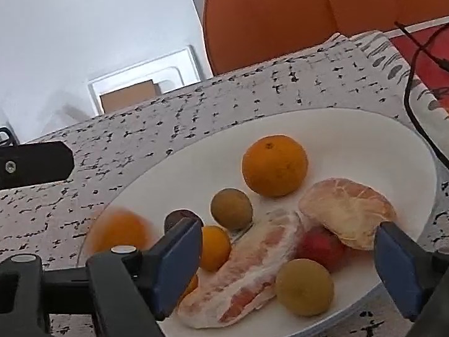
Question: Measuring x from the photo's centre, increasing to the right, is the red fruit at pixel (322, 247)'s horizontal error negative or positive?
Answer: Positive.

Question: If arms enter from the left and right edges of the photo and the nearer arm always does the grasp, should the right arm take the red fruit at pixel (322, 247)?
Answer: Yes.

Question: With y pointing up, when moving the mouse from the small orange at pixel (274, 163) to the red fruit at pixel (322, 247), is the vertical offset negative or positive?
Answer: Negative.

